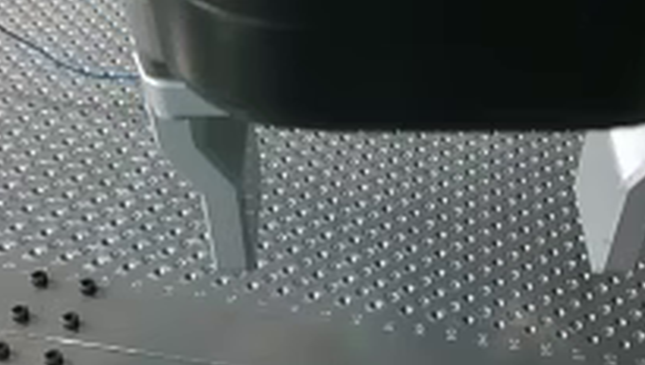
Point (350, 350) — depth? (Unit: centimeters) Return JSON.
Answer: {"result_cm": 57.3}
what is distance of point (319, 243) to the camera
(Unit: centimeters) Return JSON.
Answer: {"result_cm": 64.9}
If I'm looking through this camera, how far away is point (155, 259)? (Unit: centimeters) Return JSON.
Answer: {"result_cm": 62.1}
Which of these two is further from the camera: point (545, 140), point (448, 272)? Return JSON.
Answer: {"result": "point (545, 140)"}
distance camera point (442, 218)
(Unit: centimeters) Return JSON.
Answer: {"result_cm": 68.3}
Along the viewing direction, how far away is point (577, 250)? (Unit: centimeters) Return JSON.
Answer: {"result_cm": 66.9}
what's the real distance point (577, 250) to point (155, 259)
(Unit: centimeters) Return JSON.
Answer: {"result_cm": 29.2}
